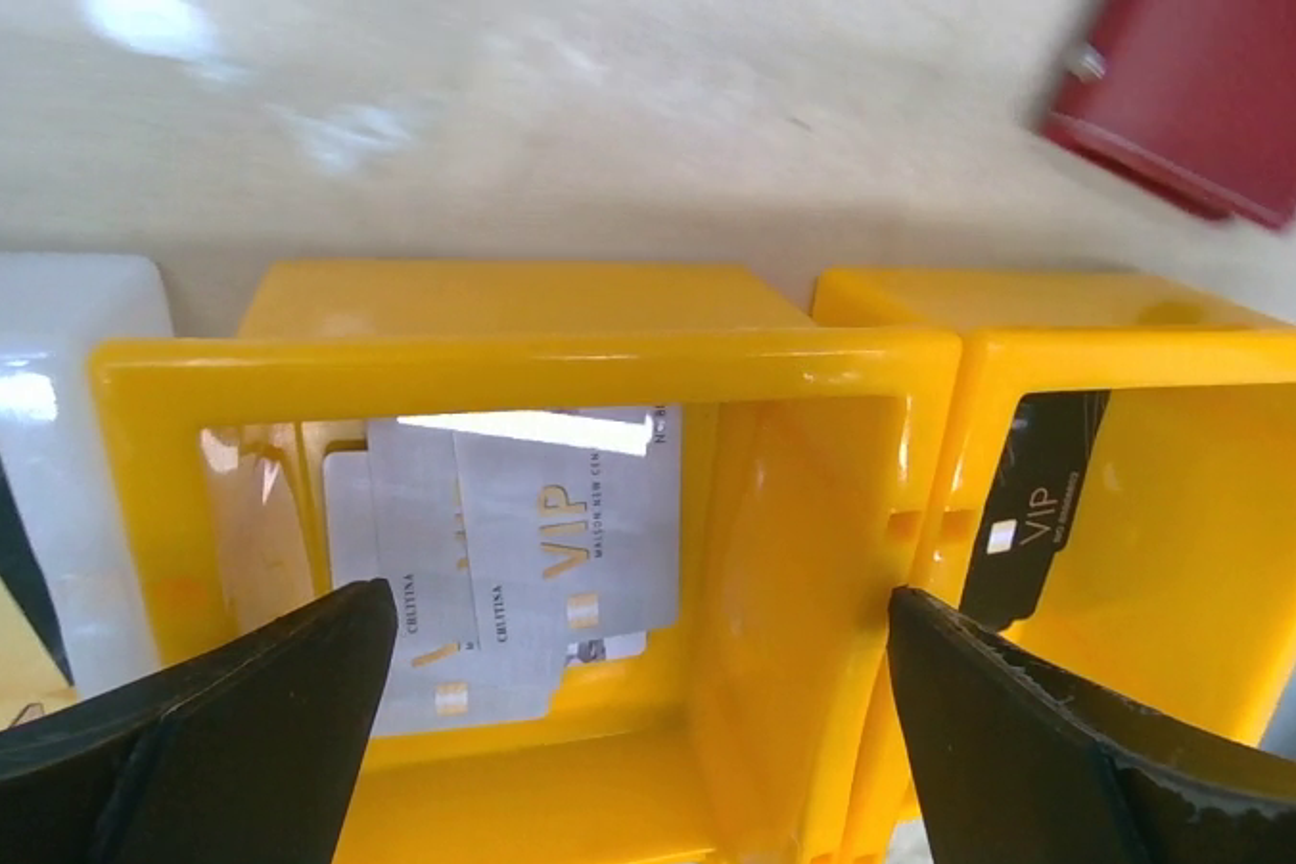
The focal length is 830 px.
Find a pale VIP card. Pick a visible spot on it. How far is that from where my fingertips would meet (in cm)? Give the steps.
Where the fingertips would meet: at (635, 602), depth ≈ 14.8 cm
Pale VIP card: at (568, 506), depth ≈ 20.3 cm
Forward = object depth − fingertip depth = 20.3 − 14.8 = 5.5 cm
Right of the fingertips ≈ -1.9 cm
Down from the fingertips ≈ -1.4 cm
Distance = √(forward² + right² + down²) = √(5.5² + (-1.9)² + (-1.4)²) = 6.0 cm
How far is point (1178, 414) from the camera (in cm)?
21.0
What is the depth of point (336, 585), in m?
0.195
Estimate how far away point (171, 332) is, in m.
0.163
